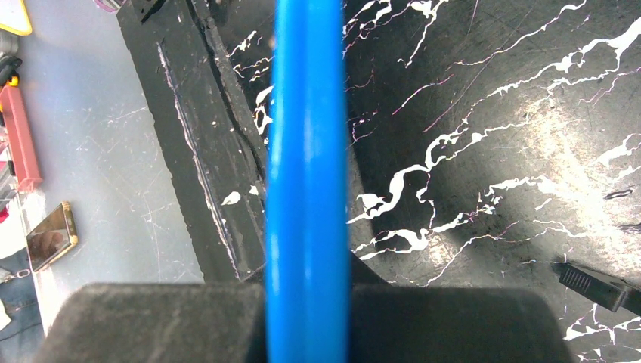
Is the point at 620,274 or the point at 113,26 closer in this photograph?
the point at 620,274

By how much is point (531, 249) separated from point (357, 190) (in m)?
0.137

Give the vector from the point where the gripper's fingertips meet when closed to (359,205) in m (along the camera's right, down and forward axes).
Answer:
(0.042, 0.000, 0.139)

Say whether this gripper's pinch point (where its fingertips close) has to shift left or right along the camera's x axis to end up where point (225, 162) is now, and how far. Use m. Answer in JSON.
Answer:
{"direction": "left", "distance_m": 0.100}

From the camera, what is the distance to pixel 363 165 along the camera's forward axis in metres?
0.286

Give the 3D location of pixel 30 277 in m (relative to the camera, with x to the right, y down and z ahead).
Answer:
(-0.639, 0.205, 0.713)

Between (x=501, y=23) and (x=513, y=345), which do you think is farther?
(x=501, y=23)

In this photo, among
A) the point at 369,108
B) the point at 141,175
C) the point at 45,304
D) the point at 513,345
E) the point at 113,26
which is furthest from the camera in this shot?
the point at 45,304

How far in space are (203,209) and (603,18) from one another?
0.388m

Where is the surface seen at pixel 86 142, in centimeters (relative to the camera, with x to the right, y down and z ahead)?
(-37.7, -6.8, 52.1)

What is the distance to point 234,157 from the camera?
36.5 cm

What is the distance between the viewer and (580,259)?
0.211 m

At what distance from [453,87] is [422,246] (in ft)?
0.411

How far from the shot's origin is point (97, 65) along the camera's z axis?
0.499 metres

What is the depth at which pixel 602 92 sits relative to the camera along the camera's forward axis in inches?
8.04

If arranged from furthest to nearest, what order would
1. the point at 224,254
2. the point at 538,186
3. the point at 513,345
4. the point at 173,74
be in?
the point at 173,74 → the point at 224,254 → the point at 538,186 → the point at 513,345

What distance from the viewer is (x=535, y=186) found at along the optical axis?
0.732 feet

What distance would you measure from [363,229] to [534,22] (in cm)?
19.7

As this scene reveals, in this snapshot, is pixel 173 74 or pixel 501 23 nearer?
pixel 501 23

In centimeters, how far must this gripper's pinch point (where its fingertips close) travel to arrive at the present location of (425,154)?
14.8

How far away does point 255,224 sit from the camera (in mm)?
352

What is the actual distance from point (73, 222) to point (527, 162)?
0.647 m

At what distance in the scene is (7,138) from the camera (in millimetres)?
622

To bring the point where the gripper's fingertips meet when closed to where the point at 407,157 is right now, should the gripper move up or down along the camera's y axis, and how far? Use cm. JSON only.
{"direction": "up", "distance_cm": 4.0}

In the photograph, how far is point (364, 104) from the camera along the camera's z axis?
0.933 feet

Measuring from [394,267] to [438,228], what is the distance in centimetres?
5.0

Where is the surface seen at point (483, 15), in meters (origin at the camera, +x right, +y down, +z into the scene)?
(0.119, -0.124, 0.237)
